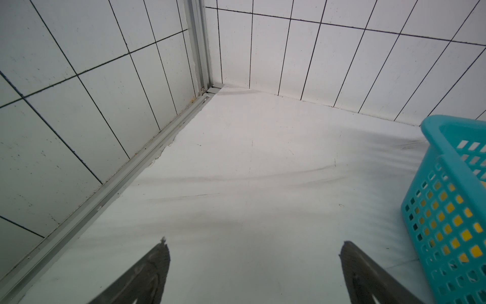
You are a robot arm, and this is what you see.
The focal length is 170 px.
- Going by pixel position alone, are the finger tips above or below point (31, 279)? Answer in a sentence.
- The finger tips appear above point (31, 279) in the photo.
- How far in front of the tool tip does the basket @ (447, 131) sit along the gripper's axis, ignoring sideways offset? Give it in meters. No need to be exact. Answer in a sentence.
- Projected onto the approach axis, the distance from the fingertips to the basket @ (447, 131) comes to 0.09 meters.
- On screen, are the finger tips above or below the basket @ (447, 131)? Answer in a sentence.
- In the shot, the finger tips are below the basket @ (447, 131).
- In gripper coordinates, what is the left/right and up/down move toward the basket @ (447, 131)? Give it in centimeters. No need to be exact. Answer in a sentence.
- The in-plane displacement from the gripper axis to the basket @ (447, 131) amounts to 19 centimeters right and 3 centimeters up.
